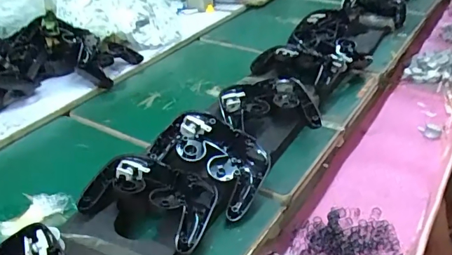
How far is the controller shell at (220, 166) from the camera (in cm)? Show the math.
Edge pixels: (160, 132), (250, 206)
Actual size ≈ 14.2 cm
Size in pixels = √((250 - 160)² + (206 - 132)²) = 117 px
Focal length ≈ 430 px
Distance from the camera = focal length · actual size / size in pixels = 430 · 14.2 / 117 = 52.2 cm
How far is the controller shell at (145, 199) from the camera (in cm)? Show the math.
Edge pixels: (89, 183), (208, 225)
Actual size ≈ 13.8 cm
Size in pixels = √((208 - 89)² + (225 - 183)²) = 126 px
Distance from the camera = focal length · actual size / size in pixels = 430 · 13.8 / 126 = 47.1 cm
